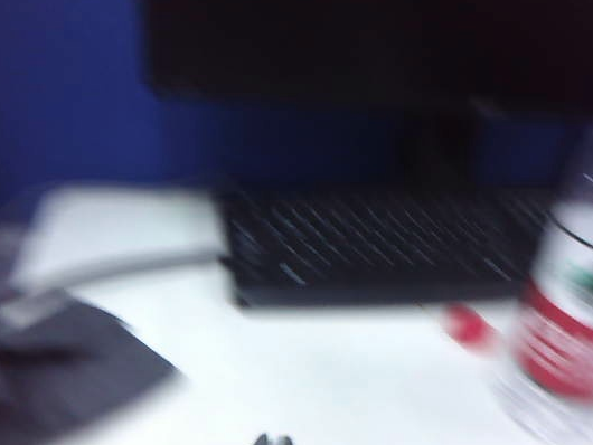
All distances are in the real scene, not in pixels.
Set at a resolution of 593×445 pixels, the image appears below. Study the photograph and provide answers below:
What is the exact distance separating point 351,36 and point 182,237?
8.84 inches

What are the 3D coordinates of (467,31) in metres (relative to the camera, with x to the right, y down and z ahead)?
(0.144, -0.161, 0.429)

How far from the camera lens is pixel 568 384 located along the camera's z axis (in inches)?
10.74

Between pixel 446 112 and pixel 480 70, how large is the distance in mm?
45

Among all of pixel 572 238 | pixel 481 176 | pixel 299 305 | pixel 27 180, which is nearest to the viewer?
pixel 572 238

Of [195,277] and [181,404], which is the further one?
[195,277]

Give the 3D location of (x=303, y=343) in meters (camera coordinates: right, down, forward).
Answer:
(0.005, 0.084, 0.347)

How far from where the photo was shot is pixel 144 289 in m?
0.384

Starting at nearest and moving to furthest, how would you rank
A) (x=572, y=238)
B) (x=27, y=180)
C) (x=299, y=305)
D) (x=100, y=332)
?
(x=572, y=238) < (x=100, y=332) < (x=299, y=305) < (x=27, y=180)

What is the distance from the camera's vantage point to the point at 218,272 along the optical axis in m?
0.415

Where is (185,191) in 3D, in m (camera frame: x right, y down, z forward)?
(-0.120, -0.033, 0.559)

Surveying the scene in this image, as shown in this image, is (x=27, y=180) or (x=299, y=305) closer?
(x=299, y=305)

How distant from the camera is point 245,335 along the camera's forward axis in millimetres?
348

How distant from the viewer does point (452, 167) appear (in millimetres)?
534

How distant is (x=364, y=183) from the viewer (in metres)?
0.625

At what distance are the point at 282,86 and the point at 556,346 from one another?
274mm

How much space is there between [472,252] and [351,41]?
208mm

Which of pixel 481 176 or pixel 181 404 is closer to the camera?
pixel 181 404

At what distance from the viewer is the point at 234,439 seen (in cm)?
27.1

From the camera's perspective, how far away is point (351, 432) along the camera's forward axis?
28.3 centimetres

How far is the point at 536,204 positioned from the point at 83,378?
0.468m

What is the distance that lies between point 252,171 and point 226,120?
66 millimetres

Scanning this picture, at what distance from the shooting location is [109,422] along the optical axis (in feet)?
0.901
